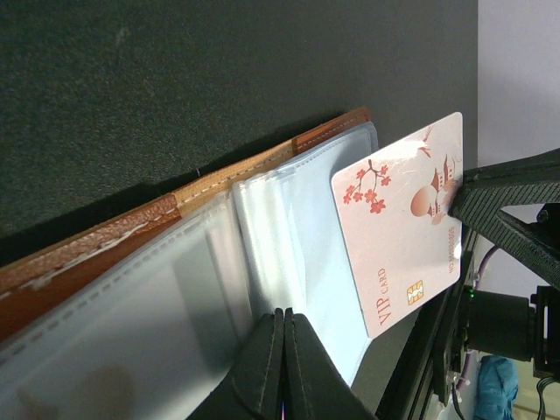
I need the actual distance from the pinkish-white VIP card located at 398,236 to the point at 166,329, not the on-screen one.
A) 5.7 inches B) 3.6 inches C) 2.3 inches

B

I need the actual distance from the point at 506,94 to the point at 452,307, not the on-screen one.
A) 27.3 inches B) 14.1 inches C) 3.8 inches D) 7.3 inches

B

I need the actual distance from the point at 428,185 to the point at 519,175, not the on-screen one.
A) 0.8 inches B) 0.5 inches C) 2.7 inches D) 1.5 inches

D

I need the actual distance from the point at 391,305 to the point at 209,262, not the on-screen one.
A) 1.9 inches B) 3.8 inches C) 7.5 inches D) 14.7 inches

B

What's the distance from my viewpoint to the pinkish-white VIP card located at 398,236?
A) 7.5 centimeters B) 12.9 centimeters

B

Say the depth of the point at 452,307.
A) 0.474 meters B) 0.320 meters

B

